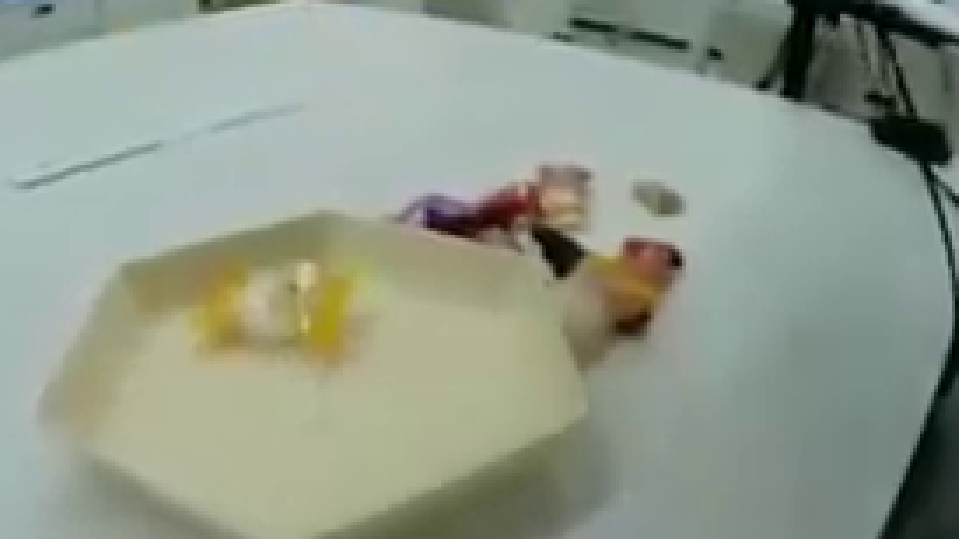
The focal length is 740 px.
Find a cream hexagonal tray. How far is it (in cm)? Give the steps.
Pixel: (292, 449)
Opposite edges: (82, 451), (558, 308)
Size in the image = sqrt((558 - 82)**2 + (451 - 308)**2) = 497 px
Actual size ~ 20.2 cm
Depth = focal length * actual size / size in the image = 740 * 20.2 / 497 = 30.1 cm
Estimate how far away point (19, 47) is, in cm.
216.6
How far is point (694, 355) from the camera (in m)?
0.333
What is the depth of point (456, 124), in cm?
63.7
